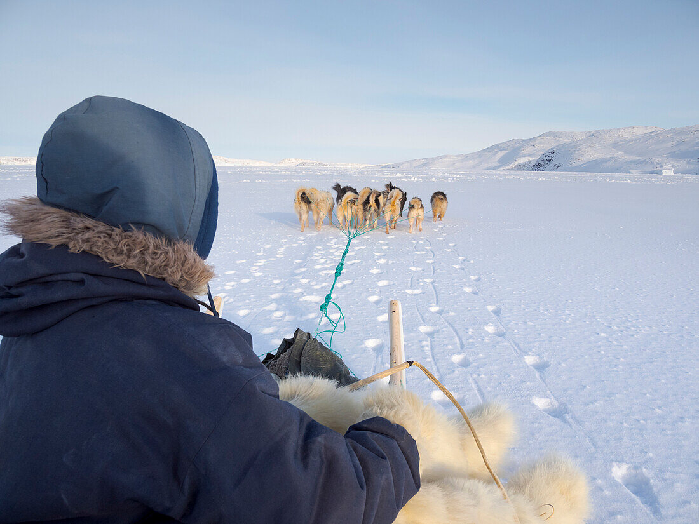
Give me the range from the camera to the parka hood near (x=130, y=169).
=> Roughly 83.2 cm
